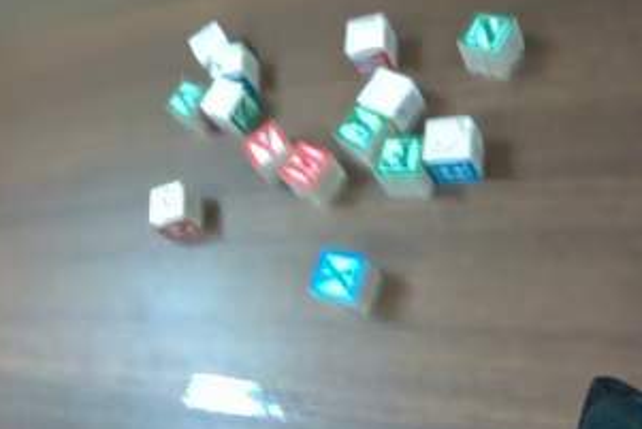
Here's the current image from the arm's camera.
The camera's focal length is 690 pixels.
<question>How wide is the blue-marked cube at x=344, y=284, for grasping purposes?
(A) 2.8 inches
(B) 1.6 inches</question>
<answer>B</answer>
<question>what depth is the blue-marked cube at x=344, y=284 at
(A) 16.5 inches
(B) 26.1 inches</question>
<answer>A</answer>
